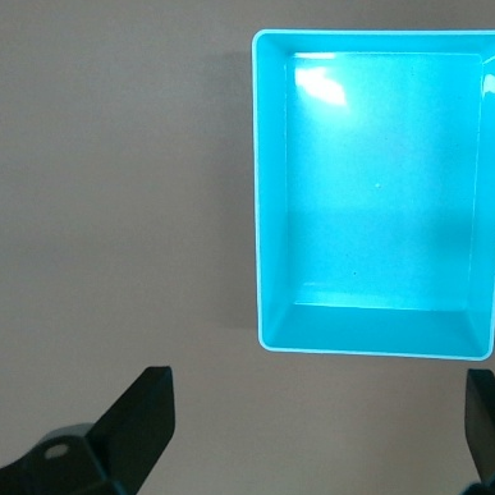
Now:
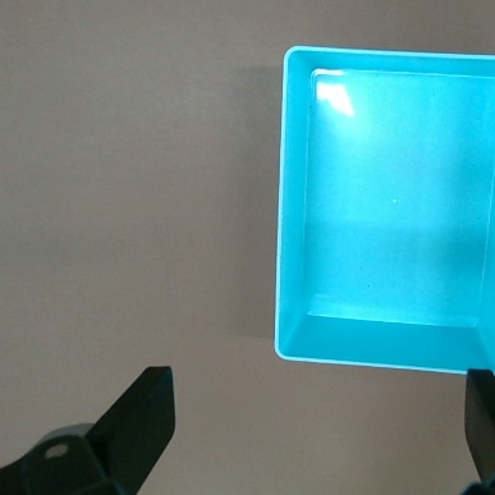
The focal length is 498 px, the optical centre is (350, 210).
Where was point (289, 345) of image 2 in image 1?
[274, 337]
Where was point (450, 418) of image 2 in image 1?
[443, 403]
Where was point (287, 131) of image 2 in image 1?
[259, 117]
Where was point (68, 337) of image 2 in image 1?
[55, 336]
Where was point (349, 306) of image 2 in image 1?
[336, 294]
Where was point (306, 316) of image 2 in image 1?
[292, 306]
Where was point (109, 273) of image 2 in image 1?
[92, 270]
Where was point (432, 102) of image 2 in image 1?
[412, 82]
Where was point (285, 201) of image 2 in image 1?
[262, 190]
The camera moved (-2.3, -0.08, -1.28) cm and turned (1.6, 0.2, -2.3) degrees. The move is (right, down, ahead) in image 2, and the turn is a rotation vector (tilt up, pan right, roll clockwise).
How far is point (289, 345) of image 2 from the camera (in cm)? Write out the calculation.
Same point in image 1: (274, 337)
Lens distortion: small
With the camera's turn undone = (274, 337) rotated by (-1.6, -0.2, 2.3) degrees = (266, 349)
Disparity in x = 266 - 289 = -23 px
Pixels from centre = 266 - 350 = -84 px
Depth = (focal length * move right - pixels from centre * move ahead) / disparity = (498 * (-2.3) - (-84) * (-1.28)) / (-23) = (-1145.4 - 107.52) / (-23) = -1252.92 / (-23) = 54.5 cm
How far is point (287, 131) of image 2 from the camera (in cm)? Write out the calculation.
Same point in image 1: (259, 117)
Lens distortion: small
With the camera's turn undone = (259, 117) rotated by (-1.6, -0.2, 2.3) degrees = (261, 128)
Disparity in x = 261 - 287 = -26 px
Pixels from centre = 261 - 350 = -89 px
Depth = (focal length * move right - pixels from centre * move ahead) / disparity = (498 * (-2.3) - (-89) * (-1.28)) / (-26) = (-1145.4 - 113.92) / (-26) = -1259.32 / (-26) = 48.4 cm
